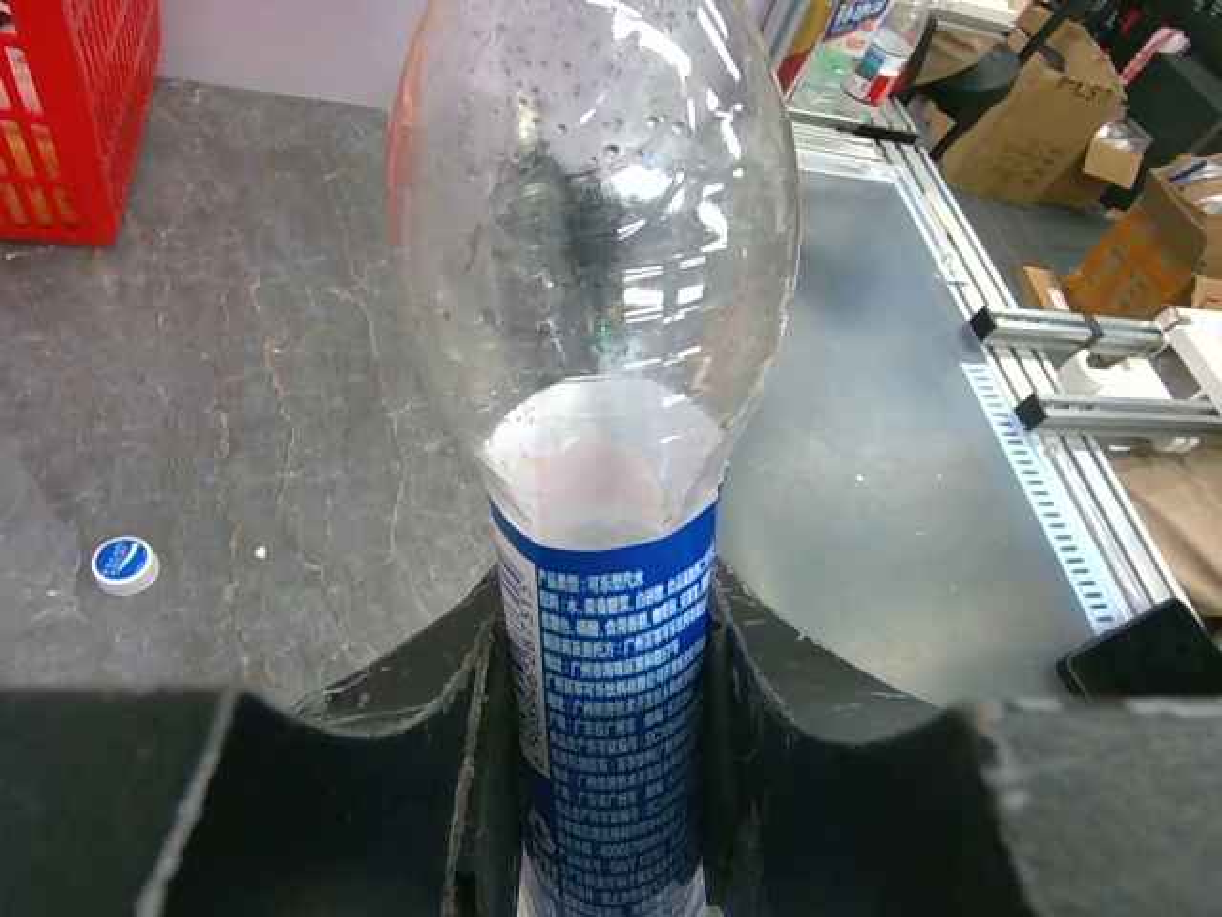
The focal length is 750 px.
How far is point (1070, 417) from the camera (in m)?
0.71
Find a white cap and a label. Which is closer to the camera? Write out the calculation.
White cap: pixel (125, 564), depth: about 40.9 cm
Label: pixel (608, 625), depth: about 9.0 cm
Compare the depths: 9.0 < 40.9
Answer: label
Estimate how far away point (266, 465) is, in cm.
47.9
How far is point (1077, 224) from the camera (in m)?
2.73
